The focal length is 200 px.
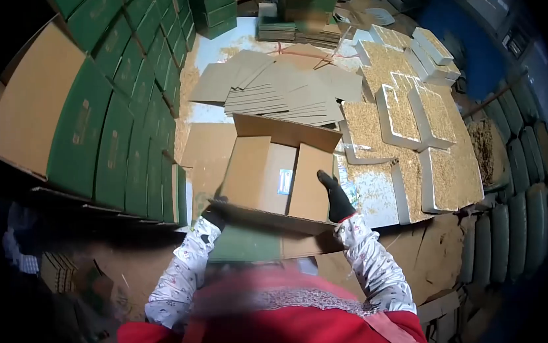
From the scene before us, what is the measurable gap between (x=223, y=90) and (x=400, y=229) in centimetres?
166.2

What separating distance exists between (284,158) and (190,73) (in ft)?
2.17

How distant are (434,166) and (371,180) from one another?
0.27m

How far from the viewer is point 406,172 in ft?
2.18

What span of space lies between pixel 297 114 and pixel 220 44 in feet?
2.04

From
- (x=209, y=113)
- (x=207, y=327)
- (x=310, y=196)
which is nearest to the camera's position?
(x=207, y=327)

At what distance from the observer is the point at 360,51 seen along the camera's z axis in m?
0.94

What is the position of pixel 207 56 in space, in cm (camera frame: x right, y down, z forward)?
(-32.7, -58.0, 86.5)

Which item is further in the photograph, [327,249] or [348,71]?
[348,71]

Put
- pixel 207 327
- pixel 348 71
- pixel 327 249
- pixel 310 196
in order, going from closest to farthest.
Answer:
1. pixel 207 327
2. pixel 310 196
3. pixel 327 249
4. pixel 348 71

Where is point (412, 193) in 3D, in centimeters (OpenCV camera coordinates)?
(53.1, 8.8, 63.9)

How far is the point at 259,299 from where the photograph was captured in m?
0.25

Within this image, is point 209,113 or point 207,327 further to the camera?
point 209,113

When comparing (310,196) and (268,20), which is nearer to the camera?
(310,196)

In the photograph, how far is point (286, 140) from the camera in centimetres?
47.8

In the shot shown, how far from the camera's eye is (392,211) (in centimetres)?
69.1

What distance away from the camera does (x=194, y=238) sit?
1.309ft

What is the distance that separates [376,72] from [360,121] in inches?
14.16

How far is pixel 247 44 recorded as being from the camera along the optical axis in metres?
0.91

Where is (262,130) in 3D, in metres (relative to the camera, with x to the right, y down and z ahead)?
(-0.027, -0.095, 0.471)

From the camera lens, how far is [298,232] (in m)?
0.50

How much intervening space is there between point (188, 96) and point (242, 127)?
45.5 cm

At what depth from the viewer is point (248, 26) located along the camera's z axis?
964mm
